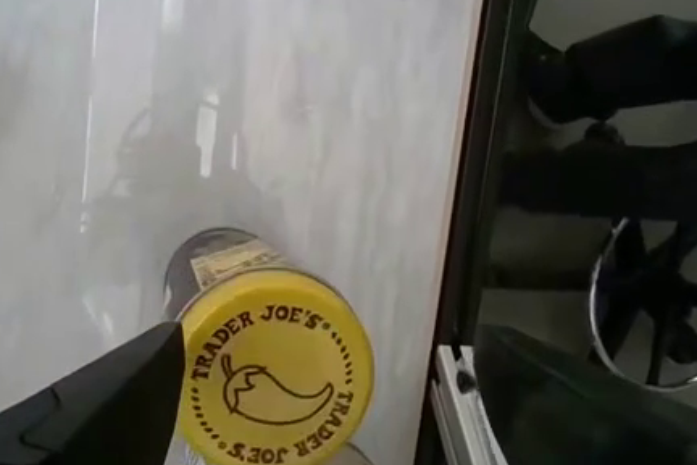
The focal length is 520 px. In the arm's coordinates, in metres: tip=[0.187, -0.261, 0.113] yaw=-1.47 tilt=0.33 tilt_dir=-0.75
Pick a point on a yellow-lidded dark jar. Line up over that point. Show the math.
Yellow-lidded dark jar: at (271, 364)
Going straight down, the gripper lands at: (324, 339)
Gap right in the image ≈ -0.012 m
Gap up in the image ≈ -0.005 m
Image right, in the arm's axes = (cos(yaw), sin(yaw)) = (cos(-1.47), sin(-1.47)) = (0.101, -0.995)
Image up, in the arm's axes = (-sin(yaw), cos(yaw)) = (0.995, 0.101)
Move = gap right × image right + gap up × image up = -0.012 × (0.101, -0.995) + (-0.005) × (0.995, 0.101) = (-0.006, 0.011) m
Goal = tip + move = (0.187, -0.261) + (-0.006, 0.011) = (0.181, -0.250) m
Length of the move = √((-0.006)² + 0.011²) = 0.013 m
Lined up before moving (within 0.02 m)? 0.013 < 0.02, so yes
